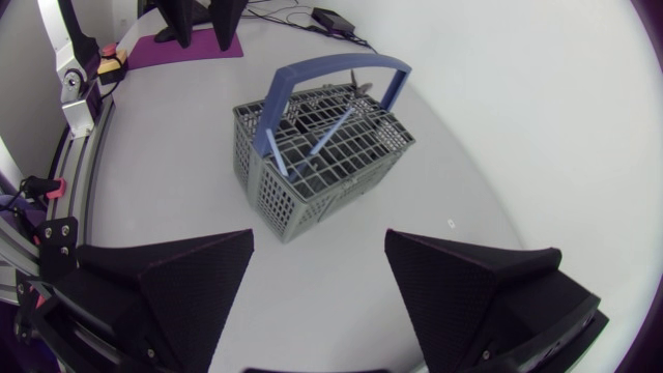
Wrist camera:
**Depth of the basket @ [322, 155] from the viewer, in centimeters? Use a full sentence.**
Relative to the camera, the basket @ [322, 155] sits at a depth of 26.1 centimeters.

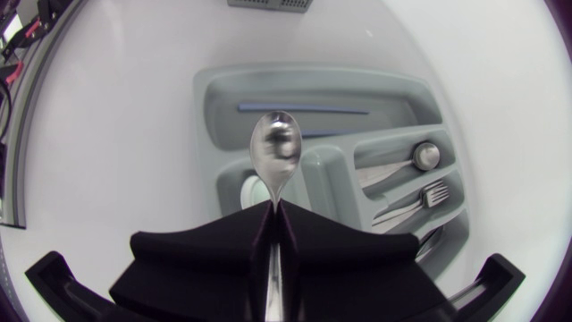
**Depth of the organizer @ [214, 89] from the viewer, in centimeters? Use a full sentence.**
Relative to the camera, the organizer @ [214, 89] sits at a depth of 17.6 centimeters.

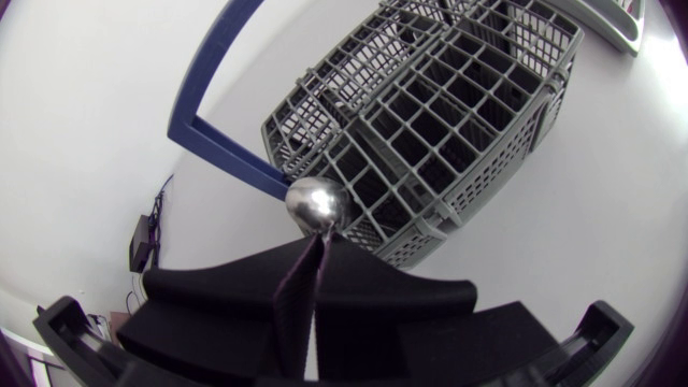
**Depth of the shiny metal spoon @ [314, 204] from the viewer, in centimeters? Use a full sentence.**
Relative to the camera, the shiny metal spoon @ [314, 204] sits at a depth of 11.3 centimeters.

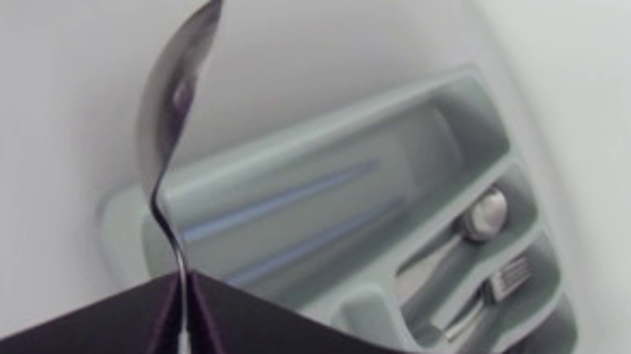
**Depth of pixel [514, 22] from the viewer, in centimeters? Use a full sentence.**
Relative to the camera, pixel [514, 22] sits at a depth of 64.8 centimeters.

